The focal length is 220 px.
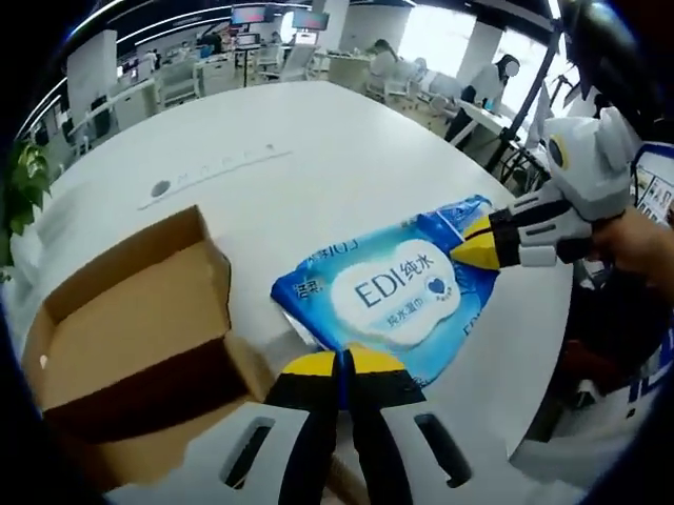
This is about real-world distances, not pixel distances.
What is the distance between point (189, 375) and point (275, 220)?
0.20 metres

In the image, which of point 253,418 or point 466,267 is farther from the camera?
point 466,267

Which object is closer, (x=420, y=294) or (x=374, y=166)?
(x=420, y=294)

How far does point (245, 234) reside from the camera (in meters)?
0.24

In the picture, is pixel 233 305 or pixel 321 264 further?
pixel 233 305

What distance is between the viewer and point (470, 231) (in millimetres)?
181

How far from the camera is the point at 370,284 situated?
151mm

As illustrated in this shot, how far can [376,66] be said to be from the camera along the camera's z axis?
2.09 metres

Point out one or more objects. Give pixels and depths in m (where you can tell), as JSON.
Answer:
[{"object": "wipes pack", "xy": [395, 300], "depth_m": 0.147}, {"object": "open brown corrugated-cardboard box", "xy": [127, 316]}]

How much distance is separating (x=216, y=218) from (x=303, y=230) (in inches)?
4.63

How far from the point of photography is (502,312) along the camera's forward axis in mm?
234

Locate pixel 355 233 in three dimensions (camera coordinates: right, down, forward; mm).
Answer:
(13, -21, 271)

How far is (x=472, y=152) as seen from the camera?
75.81 inches

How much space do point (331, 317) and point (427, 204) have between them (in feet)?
0.89

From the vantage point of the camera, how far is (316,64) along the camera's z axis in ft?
10.07

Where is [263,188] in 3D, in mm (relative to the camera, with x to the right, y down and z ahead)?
(-115, -87, 293)

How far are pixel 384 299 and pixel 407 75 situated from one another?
3.25 m

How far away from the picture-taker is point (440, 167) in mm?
427
